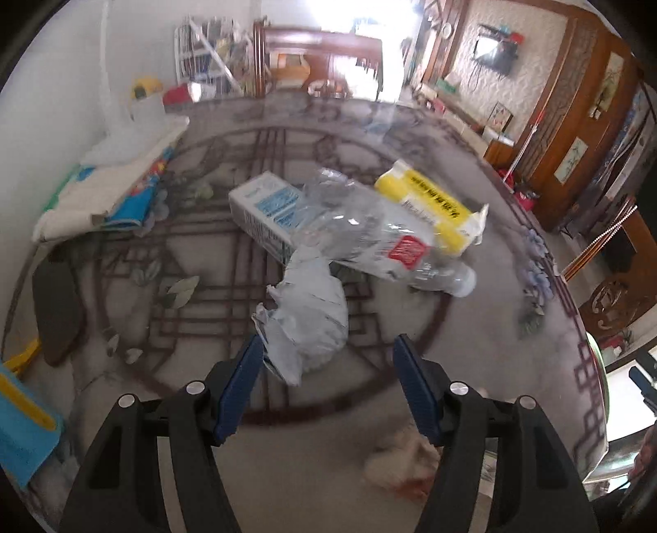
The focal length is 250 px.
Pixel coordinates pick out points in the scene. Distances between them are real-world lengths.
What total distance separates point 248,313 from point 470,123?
2.99 m

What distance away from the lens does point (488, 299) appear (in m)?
0.24

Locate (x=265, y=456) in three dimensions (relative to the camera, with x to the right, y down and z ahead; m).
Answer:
(-0.044, 0.126, 0.139)

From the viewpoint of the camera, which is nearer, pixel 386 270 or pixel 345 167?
pixel 386 270

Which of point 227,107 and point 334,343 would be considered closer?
point 334,343

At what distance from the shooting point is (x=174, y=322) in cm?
18.3

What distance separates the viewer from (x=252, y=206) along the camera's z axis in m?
0.21

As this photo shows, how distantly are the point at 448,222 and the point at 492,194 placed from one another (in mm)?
231

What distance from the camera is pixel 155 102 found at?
0.26 metres

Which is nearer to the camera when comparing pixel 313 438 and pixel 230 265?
pixel 313 438

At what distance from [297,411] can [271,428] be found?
2.4cm

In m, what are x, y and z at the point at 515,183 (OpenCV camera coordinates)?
(1.704, -0.847, 1.715)

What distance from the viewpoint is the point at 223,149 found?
0.33 metres

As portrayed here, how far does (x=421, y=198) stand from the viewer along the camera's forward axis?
0.24 m

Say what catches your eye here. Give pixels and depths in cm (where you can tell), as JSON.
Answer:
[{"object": "yellow pack", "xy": [431, 201], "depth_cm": 24.2}, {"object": "crushed bottle", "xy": [370, 238], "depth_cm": 15.6}, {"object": "crumpled grey wrapper", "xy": [305, 318], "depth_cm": 15.1}, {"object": "white-and-blue carton", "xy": [267, 212], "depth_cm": 20.9}, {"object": "pale wad", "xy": [398, 458]}, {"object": "patterned table", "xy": [206, 262], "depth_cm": 21.9}]

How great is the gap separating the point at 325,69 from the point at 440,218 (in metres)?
0.57

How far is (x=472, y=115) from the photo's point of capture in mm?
2054

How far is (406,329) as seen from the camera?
0.679 ft
